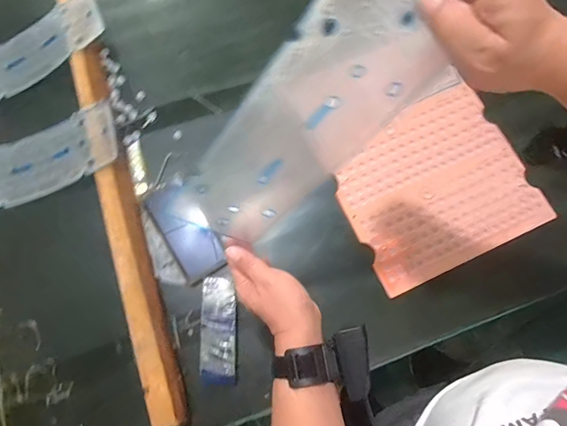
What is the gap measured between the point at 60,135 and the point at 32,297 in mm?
249

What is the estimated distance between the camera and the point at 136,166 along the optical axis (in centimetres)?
60.2

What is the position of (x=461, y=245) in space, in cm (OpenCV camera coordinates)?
(27.1, 4.9, 57.5)

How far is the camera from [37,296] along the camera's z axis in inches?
21.84

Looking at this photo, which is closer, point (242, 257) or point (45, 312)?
point (242, 257)

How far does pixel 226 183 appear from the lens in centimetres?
34.6

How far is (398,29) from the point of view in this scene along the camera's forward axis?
0.258m

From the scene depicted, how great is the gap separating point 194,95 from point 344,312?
43.3cm

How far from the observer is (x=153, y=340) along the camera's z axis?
1.663ft

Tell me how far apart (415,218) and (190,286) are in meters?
0.353

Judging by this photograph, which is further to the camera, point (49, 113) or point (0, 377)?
point (49, 113)

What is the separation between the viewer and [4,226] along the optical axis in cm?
56.5

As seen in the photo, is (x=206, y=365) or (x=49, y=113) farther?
(x=49, y=113)

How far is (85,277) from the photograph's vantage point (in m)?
0.602

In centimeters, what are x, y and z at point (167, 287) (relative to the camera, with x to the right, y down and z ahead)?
(-16.8, 10.9, 55.0)

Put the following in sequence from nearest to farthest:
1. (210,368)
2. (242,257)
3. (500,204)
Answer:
1. (242,257)
2. (210,368)
3. (500,204)

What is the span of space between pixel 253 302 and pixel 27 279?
0.382 metres

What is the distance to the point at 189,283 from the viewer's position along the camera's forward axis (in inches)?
21.84

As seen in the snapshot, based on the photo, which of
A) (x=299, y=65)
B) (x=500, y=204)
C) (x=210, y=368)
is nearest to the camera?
(x=299, y=65)

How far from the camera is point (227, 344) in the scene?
20.48 inches

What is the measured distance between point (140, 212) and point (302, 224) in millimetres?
249

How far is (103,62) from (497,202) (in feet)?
2.252

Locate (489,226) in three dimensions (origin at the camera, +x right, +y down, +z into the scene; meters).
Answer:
(0.315, 0.021, 0.579)
